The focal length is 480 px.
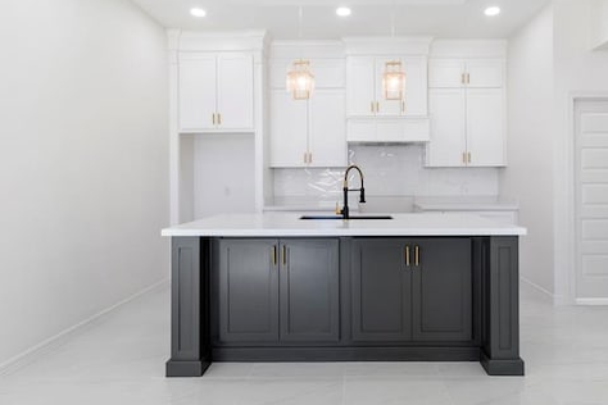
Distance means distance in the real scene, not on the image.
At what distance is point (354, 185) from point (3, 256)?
388 cm

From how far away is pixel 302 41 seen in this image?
18.5ft

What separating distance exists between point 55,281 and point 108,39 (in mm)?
2066

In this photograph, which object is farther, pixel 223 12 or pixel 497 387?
pixel 223 12

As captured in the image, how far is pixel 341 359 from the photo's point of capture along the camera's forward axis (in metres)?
3.09

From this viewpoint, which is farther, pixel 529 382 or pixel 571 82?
pixel 571 82

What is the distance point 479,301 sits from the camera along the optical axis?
9.70 feet

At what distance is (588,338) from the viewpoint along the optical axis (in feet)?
11.1

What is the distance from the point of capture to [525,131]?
4.93 m

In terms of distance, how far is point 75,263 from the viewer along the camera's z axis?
3.79 meters

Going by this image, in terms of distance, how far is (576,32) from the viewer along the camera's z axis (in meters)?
4.17

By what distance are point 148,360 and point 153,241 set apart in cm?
207

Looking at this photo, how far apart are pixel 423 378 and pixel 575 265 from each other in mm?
2458

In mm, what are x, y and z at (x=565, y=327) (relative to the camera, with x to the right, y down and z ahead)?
(2080, 997, 3673)

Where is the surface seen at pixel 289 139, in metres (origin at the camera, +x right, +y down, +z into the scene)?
(-0.17, -0.76, 5.72)

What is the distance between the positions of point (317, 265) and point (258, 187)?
2.58 metres

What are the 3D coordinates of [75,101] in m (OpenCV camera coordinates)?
(-1.72, -0.77, 3.77)

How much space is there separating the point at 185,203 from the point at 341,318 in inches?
127

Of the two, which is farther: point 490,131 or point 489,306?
point 490,131

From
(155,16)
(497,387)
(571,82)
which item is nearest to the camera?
(497,387)

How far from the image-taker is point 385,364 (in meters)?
3.02

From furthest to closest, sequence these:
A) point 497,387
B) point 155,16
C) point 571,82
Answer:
point 155,16 → point 571,82 → point 497,387

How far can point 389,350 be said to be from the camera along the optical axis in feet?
10.0
